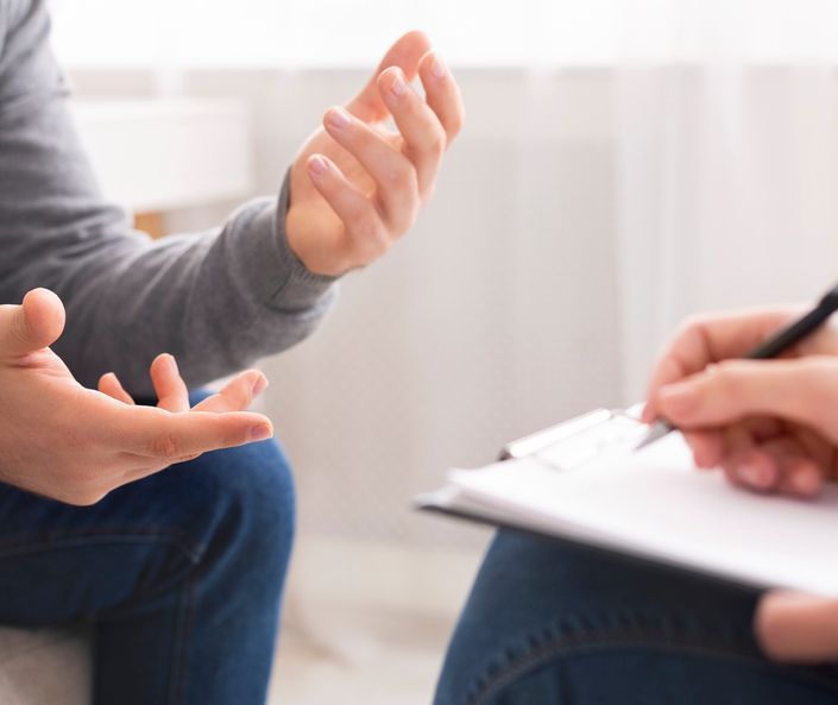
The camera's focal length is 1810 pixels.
Query: How far off is the clipboard clip from whoever took this picture?
Result: Around 114.8 cm.
Query: In this picture, how far from the camera is point 666,504?
Result: Around 106.8 cm.
Query: What depth does the camera see point 224,499 at?
Result: Around 144.1 cm.
Query: If I'm looking through this camera, how far away is point 761,321?
Result: Around 120.5 cm.
Query: Could you estimate how far point 564,592 is from the camera?
Result: Around 105.6 cm.
Query: Any idea how far the clipboard clip at 578,438 is from point 761,321?
Result: Around 15.8 cm.
Query: How far off is point 224,499 from point 666,504?
Result: Around 48.0 cm.
